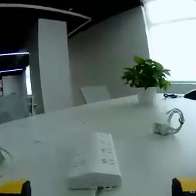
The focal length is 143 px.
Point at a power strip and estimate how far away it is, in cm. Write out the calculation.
Position in the image: (95, 160)
Endpoints: (72, 161), (116, 159)
Apparent size = √((116 - 72)² + (161 - 159)²) = 44 px
True size ≈ 8.6 cm
Distance = focal length · true size / apparent size = 143 · 8.6 / 44 = 27.9 cm
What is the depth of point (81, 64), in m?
4.064
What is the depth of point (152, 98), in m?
1.008
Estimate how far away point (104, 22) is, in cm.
307.9
